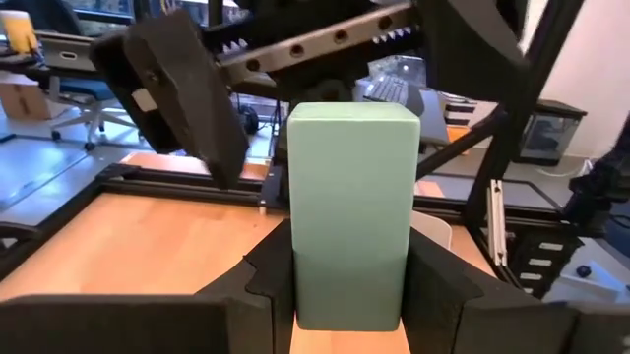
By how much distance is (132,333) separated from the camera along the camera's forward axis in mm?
36

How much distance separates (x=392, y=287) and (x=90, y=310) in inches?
2.76

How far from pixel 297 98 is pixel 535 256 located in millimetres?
712

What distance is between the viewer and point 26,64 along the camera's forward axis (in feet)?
5.288

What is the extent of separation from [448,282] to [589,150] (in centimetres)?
376.9

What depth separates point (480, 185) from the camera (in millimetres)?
600

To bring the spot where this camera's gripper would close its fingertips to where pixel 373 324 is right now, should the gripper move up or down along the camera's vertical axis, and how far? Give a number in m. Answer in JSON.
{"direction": "down", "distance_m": 0.022}

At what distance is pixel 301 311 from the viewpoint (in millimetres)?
91

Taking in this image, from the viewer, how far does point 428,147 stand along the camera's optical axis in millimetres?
885

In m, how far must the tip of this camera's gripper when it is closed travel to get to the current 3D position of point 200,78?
0.078

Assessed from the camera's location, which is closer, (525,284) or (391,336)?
(391,336)

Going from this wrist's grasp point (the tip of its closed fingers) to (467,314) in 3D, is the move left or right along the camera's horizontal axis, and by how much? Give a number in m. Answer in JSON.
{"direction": "right", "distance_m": 0.017}

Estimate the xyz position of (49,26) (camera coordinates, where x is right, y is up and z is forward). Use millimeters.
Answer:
(-1958, 1125, 2299)

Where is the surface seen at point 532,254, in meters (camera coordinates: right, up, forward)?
(0.446, -0.155, 0.658)

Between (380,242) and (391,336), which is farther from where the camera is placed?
(391,336)

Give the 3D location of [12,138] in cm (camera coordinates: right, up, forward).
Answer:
(-249.9, 34.3, 257.5)

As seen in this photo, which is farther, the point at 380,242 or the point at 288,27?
the point at 288,27

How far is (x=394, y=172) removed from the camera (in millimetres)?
75

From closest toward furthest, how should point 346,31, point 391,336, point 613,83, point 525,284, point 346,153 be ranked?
point 346,153
point 346,31
point 391,336
point 525,284
point 613,83

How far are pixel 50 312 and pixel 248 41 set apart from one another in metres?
0.141

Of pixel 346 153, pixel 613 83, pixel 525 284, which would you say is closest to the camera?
pixel 346 153

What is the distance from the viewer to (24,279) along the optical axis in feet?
1.360

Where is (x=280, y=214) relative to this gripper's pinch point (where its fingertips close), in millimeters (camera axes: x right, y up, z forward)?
(-82, -47, 494)

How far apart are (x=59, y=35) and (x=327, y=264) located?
81.63 inches

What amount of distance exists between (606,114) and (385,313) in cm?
364.9

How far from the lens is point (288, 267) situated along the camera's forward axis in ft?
0.248

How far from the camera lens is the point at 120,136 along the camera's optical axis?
9.065ft
